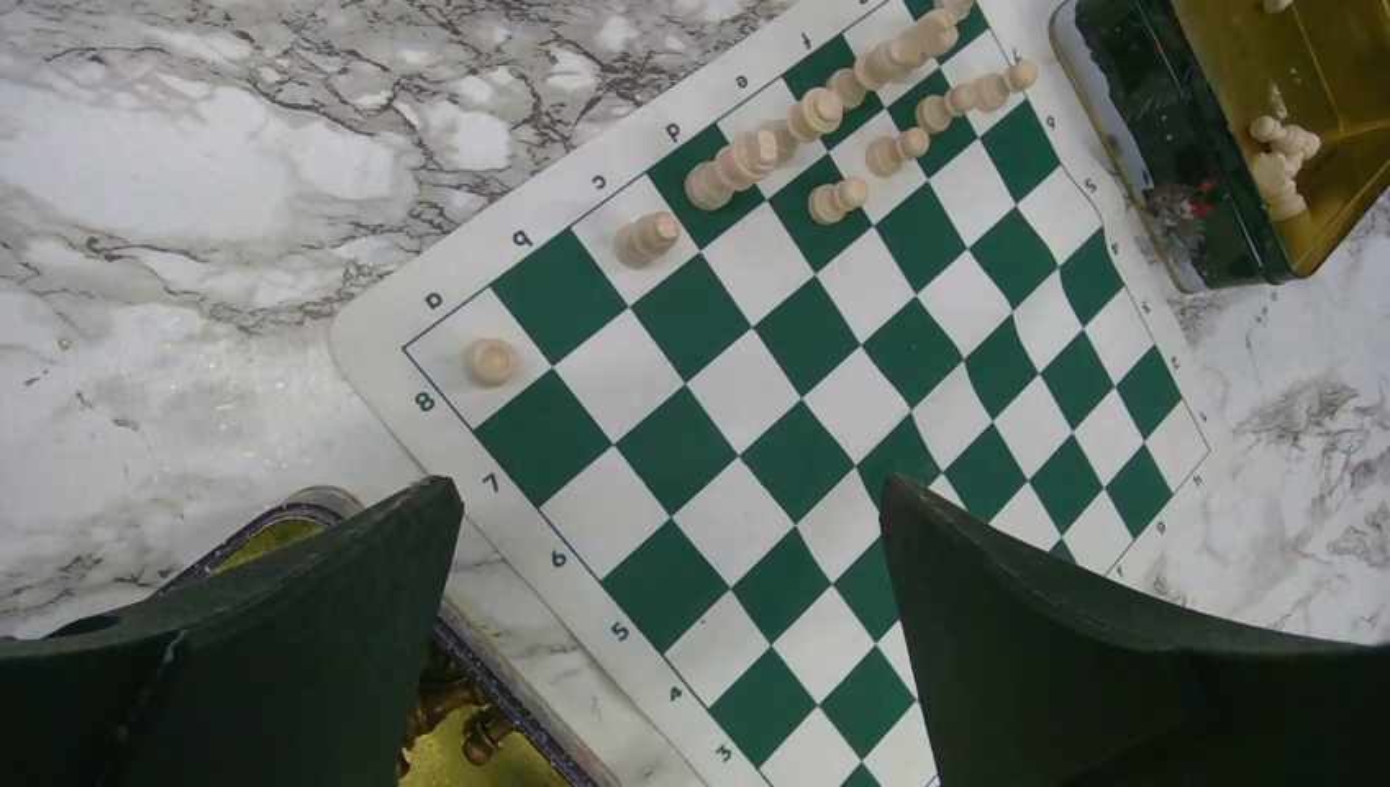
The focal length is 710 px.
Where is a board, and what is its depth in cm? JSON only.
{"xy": [933, 340], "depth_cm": 32.1}
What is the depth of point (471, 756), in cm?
24.4
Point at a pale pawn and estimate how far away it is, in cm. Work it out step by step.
Position in the image: (836, 197)
Opposite edges: (808, 210), (868, 190)
Size in pixels = sqrt((868 - 808)^2 + (210 - 190)^2) = 63 px
Real size ≈ 2.6 cm
Depth = focal length * real size / size in pixels = 710 * 2.6 / 63 = 29.3 cm
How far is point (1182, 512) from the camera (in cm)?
38.5
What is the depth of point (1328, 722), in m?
0.048
